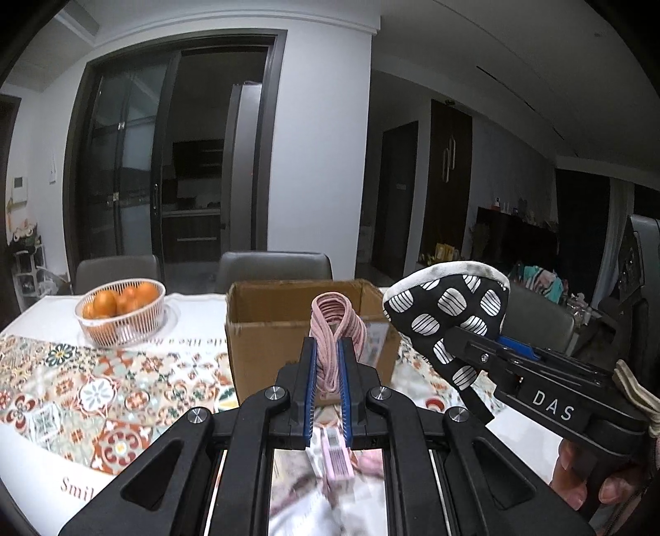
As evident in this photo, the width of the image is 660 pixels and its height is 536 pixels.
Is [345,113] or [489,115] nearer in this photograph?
[345,113]

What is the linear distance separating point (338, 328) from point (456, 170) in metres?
3.037

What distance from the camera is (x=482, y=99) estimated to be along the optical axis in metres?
2.010

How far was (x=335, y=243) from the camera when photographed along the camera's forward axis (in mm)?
1606

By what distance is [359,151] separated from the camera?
1.446 meters

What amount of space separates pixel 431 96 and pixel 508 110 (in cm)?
122.5

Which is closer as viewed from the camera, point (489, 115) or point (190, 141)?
point (489, 115)

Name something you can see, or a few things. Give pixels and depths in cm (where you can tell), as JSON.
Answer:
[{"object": "white tabletop", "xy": [37, 450]}, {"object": "open brown cardboard box", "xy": [268, 330], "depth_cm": 27.6}]

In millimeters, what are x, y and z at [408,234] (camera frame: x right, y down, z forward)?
(977, -553, 2890)

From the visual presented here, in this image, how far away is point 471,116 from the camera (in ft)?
7.441

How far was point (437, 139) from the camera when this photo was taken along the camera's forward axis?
228.2cm

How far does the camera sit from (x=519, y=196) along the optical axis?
9.312 feet

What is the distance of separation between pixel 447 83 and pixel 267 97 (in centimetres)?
204.2

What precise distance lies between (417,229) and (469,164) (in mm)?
1091

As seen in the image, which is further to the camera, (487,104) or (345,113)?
(487,104)

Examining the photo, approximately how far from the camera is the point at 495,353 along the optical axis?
113 mm

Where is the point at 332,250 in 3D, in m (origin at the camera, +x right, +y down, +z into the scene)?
(0.033, -0.196, 1.617)

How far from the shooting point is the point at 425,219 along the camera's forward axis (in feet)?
8.436
